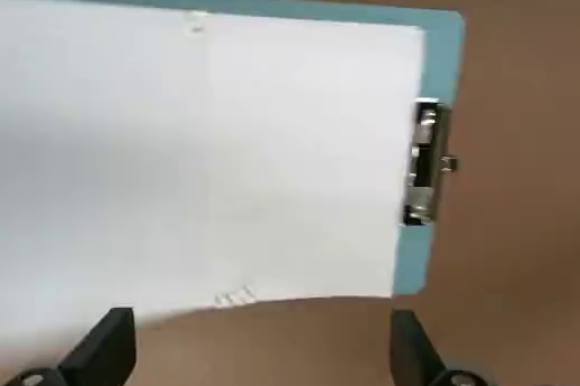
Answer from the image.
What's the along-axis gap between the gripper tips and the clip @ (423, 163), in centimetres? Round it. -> The axial distance from the jaws to the clip @ (423, 163) is 17 cm.
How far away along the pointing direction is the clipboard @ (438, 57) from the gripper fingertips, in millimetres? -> Projected onto the approach axis, the distance from the fingertips to the clipboard @ (438, 57) comes to 169 mm.
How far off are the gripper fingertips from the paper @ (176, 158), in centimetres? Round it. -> Distance from the claw tips to the paper @ (176, 158) is estimated at 18 cm.
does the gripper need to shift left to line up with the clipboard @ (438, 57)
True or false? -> false
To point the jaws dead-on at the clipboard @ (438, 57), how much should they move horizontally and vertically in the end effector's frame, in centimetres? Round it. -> Aligning the claw with the clipboard @ (438, 57) in the gripper's own frame takes 11 cm right and 11 cm up.
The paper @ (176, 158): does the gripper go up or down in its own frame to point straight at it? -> To aim directly at the paper @ (176, 158), the end effector must shift, in its own frame, up.
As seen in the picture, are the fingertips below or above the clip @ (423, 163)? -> In the picture, the fingertips are below the clip @ (423, 163).
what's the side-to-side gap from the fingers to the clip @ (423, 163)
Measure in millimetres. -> The off-center distance of the clip @ (423, 163) from the gripper centerline is 105 mm right.
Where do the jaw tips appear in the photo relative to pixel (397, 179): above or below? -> The jaw tips appear below pixel (397, 179) in the photo.
